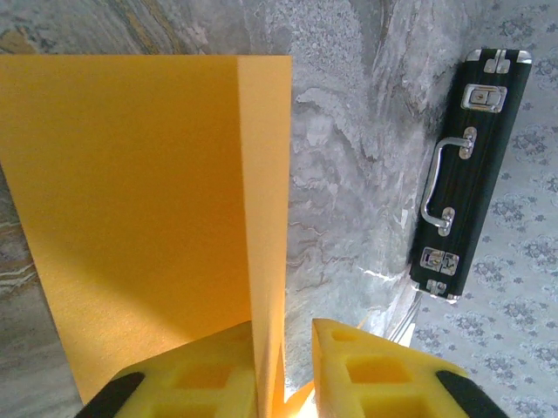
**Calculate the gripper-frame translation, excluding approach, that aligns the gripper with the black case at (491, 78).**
right: 21.9 cm, up: 4.2 cm

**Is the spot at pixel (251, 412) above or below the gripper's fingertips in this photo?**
below

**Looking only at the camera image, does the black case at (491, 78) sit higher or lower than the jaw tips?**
higher

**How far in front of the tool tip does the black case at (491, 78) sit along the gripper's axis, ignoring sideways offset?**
32.4 cm

